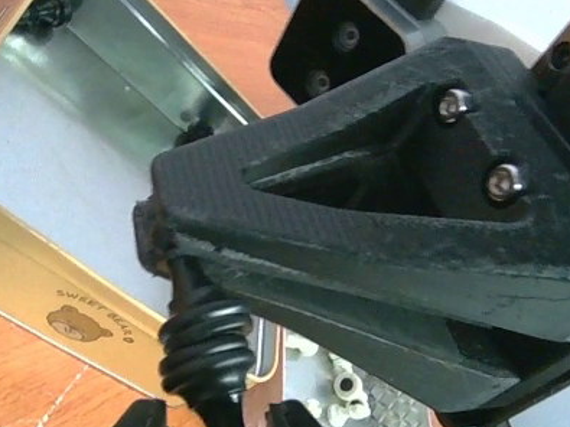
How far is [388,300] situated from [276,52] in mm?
112

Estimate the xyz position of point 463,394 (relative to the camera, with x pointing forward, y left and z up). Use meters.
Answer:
(0.120, -0.036, -0.037)

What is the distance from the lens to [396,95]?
0.118 metres

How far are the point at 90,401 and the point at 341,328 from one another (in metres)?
0.179

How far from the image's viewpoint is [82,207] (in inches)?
11.12

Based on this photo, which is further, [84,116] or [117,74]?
[117,74]

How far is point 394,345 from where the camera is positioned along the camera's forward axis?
108 mm

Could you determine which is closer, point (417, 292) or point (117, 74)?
point (417, 292)

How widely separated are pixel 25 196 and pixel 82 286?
0.077m

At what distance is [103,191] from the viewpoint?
299mm

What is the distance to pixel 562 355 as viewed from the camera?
11.0cm

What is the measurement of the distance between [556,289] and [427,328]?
25 mm

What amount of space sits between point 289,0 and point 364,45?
0.632 m

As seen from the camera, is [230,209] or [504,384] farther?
[504,384]

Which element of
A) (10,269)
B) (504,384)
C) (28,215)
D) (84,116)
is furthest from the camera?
(84,116)

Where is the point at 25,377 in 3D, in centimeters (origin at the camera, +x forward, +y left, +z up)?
(21.9, 10.7, -6.8)

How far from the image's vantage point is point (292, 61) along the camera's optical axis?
184 mm

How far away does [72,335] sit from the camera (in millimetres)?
231

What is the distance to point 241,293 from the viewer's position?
0.314ft

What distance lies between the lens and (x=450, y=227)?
97 mm

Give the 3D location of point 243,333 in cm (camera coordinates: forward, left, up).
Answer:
(9.1, 0.7, -2.0)

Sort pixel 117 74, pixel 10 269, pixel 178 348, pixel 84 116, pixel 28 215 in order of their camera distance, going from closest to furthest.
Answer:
pixel 178 348 < pixel 10 269 < pixel 28 215 < pixel 84 116 < pixel 117 74

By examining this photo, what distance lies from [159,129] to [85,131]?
0.064 m
